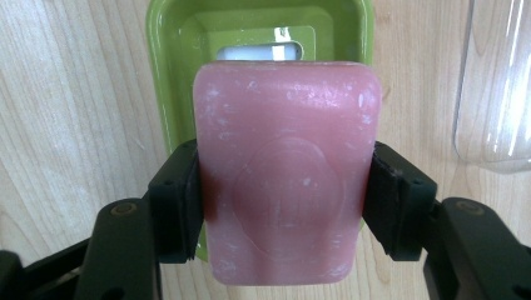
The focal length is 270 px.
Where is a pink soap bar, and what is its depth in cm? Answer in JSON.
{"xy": [286, 114], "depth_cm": 6.4}
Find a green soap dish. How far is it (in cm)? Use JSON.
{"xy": [195, 28], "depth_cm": 12.4}
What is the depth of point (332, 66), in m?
0.065
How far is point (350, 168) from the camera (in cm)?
7.0
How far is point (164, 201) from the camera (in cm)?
6.4
